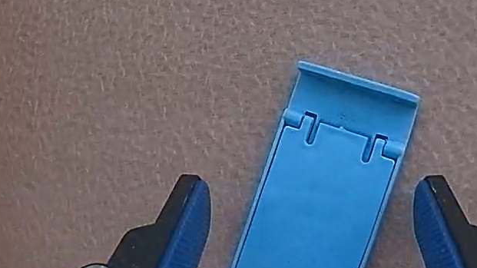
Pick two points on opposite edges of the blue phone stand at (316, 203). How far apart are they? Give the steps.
Physical size ≈ 3.6 cm
Endpoints: (258, 184), (380, 224)
Size in the image = √((380 − 258)² + (224 − 184)²) = 128 px
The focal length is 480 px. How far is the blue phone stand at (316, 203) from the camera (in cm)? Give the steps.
Depth = focal length × physical size / size in the image = 480 × 3.6 / 128 = 13.5 cm
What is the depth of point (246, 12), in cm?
15.0
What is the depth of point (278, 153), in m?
0.135
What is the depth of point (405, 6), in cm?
14.2
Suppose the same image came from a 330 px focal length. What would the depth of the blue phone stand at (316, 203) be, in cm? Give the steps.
Depth = focal length × physical size / size in the image = 330 × 3.6 / 128 = 9.3 cm
